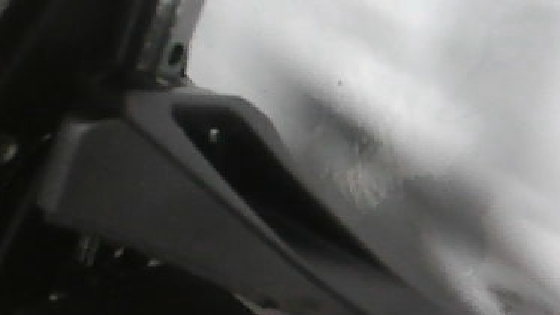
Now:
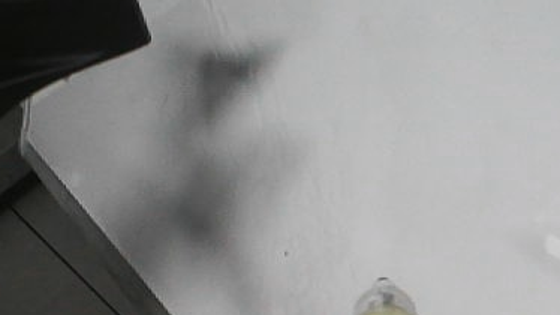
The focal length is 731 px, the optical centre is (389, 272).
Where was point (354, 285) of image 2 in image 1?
[419, 107]
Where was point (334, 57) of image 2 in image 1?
out of view
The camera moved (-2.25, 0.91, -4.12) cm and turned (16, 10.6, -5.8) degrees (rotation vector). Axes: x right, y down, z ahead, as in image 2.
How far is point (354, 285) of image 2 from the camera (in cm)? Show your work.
Same point in image 1: (419, 107)
Lens distortion: small
Corrected for the turn = (419, 107) rotated by (-16, -10.6, 5.8) degrees = (289, 311)
Disparity in x = 289 − 354 = -65 px
Pixels from centre = 289 − 389 = -100 px
Depth = (focal length × move right − pixels from centre × move ahead) ÷ disparity = (731 × (-2.25) − (-100) × (-4.12)) ÷ (-65) = (-1644.75 − 412) ÷ (-65) = -2056.75 ÷ (-65) = 31.6 cm
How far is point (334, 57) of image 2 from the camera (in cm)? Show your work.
Same point in image 1: out of view, so can't triangulate
Estimated depth ≈ 33.8 cm
